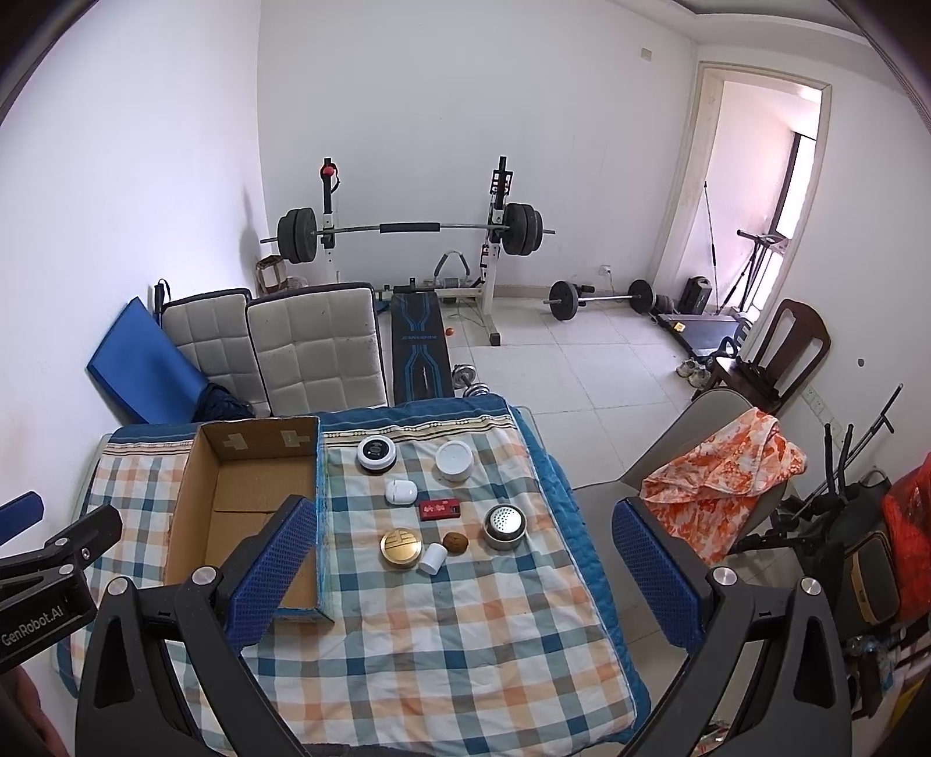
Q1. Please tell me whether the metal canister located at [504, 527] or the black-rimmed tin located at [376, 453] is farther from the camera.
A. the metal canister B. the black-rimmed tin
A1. B. the black-rimmed tin

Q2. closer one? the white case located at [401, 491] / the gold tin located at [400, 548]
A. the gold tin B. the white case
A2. A. the gold tin

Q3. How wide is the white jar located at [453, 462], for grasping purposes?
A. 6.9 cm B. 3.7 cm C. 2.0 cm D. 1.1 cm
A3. A. 6.9 cm

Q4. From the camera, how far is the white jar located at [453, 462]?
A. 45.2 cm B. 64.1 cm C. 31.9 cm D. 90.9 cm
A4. B. 64.1 cm

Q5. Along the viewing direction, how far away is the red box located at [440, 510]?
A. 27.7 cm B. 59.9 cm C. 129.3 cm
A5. B. 59.9 cm

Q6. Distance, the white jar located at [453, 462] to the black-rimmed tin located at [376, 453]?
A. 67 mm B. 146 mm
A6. B. 146 mm

